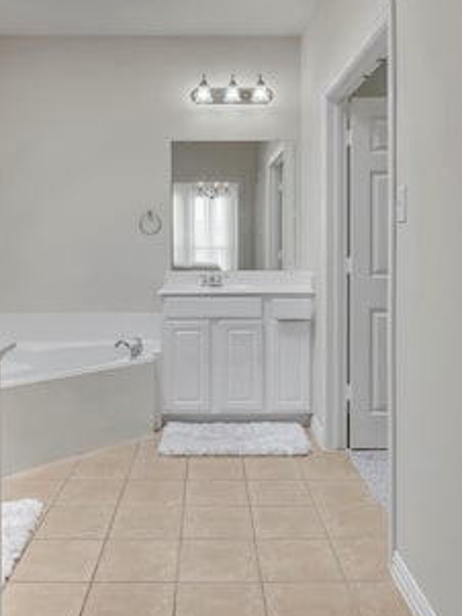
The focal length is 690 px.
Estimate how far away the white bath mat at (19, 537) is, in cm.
274.1
